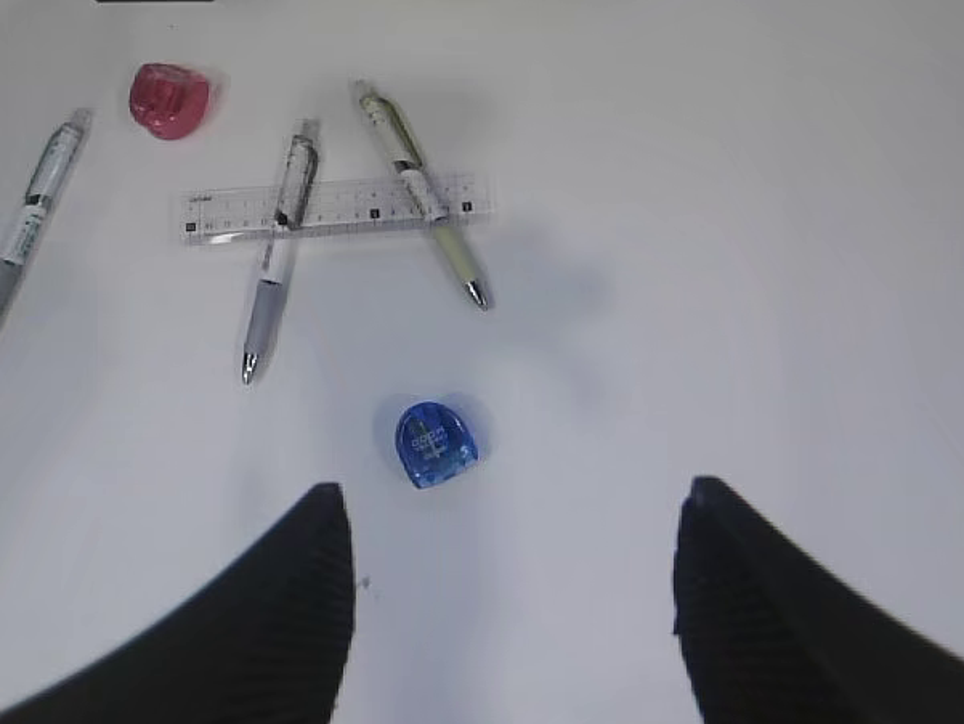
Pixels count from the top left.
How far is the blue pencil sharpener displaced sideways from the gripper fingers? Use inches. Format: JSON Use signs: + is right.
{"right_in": -1.2}
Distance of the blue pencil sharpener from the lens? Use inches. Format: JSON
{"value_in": 15.5}
